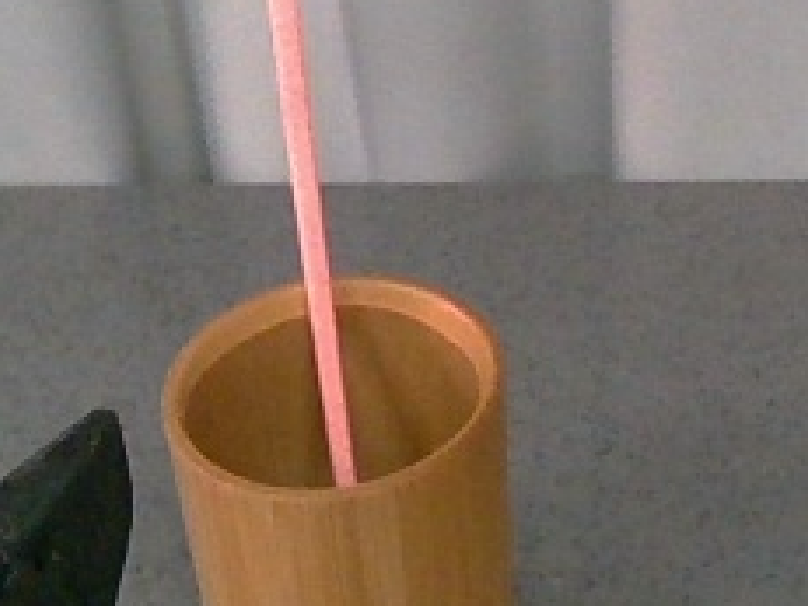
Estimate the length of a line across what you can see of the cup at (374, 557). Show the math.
Actual span ~ 7.5 cm
Edges: (193, 566), (508, 552)
Span in the image = sqrt((508 - 193)**2 + (566 - 552)**2) = 315 px
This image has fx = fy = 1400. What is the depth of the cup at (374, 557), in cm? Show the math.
Distance = focal length * actual span / span in the image = 1400 * 7.5 / 315 = 33.3 cm
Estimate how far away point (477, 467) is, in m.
0.32
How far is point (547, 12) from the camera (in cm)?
65.4
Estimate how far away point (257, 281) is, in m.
0.59
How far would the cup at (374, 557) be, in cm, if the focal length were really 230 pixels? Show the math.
Distance = focal length * actual span / span in the image = 230 * 7.5 / 315 = 5.5 cm
